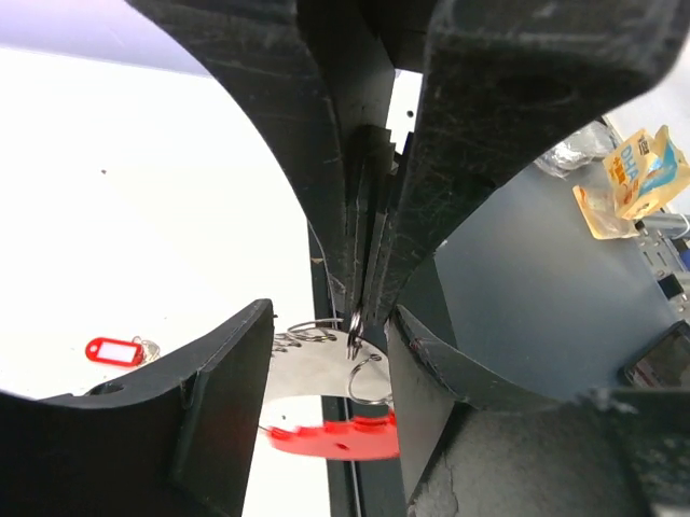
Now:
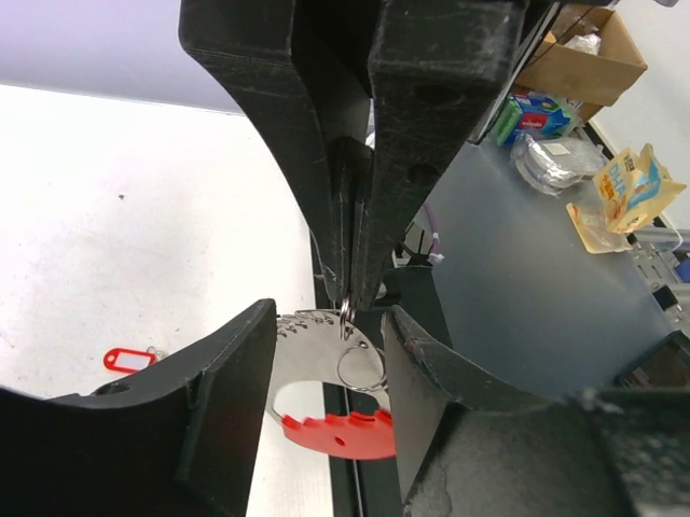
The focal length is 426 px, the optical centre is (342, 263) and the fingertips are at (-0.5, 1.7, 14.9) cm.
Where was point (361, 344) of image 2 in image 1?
[372, 356]
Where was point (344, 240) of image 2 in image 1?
[358, 253]
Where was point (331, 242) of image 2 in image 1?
[342, 254]
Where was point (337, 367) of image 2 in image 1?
[349, 387]
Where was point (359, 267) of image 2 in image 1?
[375, 283]
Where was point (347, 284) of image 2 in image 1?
[358, 298]
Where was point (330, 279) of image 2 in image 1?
[338, 291]
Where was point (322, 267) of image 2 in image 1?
[330, 278]
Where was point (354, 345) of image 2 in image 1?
[364, 360]
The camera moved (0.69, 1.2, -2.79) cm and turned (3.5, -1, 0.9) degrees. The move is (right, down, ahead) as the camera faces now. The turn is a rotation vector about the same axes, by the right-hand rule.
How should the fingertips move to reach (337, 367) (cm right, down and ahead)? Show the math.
Same point in image 1: (349, 387)
Lens distortion: small
Without the rotation = (349, 387) rotated by (-3.5, 1, -0.9) degrees = (359, 416)
Shift in y = 416 - 367 = 49 px
Pixels from centre = 416 - 263 = 153 px
Depth = (focal length × move down - pixels from centre × move ahead) / shift = (426 × 1.2 - 153 × (-2.79)) / 49 = (511.2 - (-426.87)) / 49 = 938.07 / 49 = 19.1 cm
Right of the camera = (x - centre x) × depth / focal length = (337 - 342) × 19.1 / 426 = -0.2 cm
Down from the camera = (y - centre y) × depth / focal length = (367 - 263) × 19.1 / 426 = 4.7 cm
Offset = (right, down, depth) - fingertips = (-0.2, 4.7, 19.1) - (-0.5, 1.7, 14.9) = (0.3, 3.0, 4.2) cm
Between the fingers? no
